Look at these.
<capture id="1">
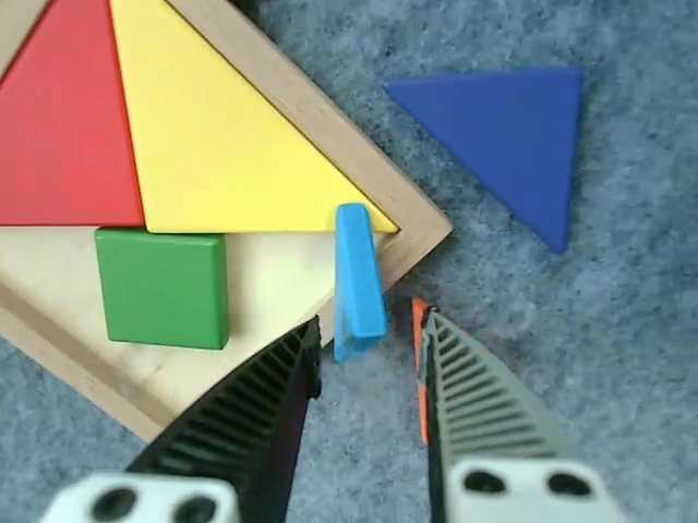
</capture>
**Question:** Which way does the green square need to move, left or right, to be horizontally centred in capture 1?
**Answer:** right

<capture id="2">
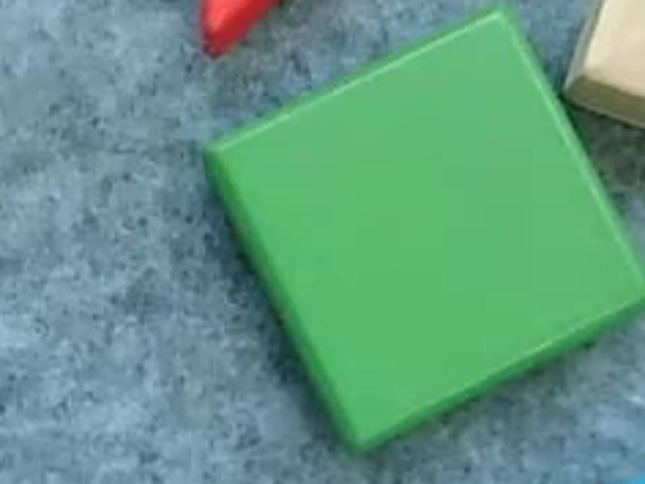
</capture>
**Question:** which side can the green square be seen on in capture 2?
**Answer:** right

